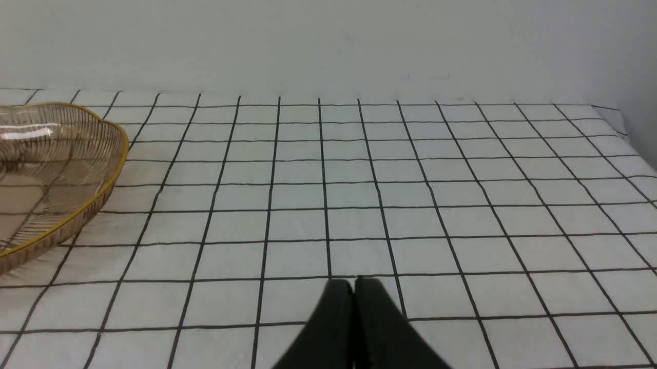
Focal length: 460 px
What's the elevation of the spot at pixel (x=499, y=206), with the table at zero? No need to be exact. 0 inches
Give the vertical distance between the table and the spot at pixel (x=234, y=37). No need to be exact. 3 inches
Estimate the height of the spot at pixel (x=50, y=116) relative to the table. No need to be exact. 1 inch
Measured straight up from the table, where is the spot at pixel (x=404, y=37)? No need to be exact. 3 inches
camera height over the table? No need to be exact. 10 inches
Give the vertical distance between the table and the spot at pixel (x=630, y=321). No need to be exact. 0 inches
